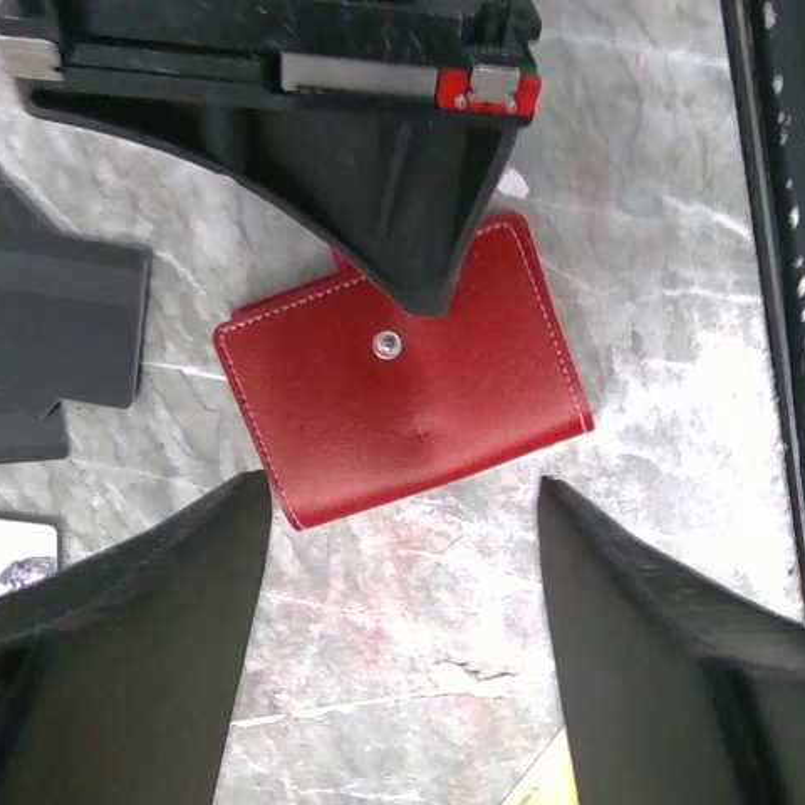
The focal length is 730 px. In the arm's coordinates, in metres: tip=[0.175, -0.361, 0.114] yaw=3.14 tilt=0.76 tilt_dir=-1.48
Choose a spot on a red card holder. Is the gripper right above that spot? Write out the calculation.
Red card holder: at (391, 401)
Spot straight below the gripper: (437, 425)
Error right in the image ≈ -0.015 m
Error up in the image ≈ 0.008 m
Image right, in the arm's axes = (cos(yaw), sin(yaw)) = (cos(3.14), sin(3.14)) = (-1.000, 0.002)
Image up, in the arm's axes = (-sin(yaw), cos(yaw)) = (-0.002, -1.000)
Move = error right × image right + error up × image up = -0.015 × (-1.000, 0.002) + 0.008 × (-0.002, -1.000) = (0.015, -0.008) m
Target = tip + move = (0.175, -0.361) + (0.015, -0.008) = (0.190, -0.369) m
Length of the move = √(0.015² + (-0.008)²) = 0.017 m
Lined up (within 0.02 m)? 0.017 < 0.02, so yes
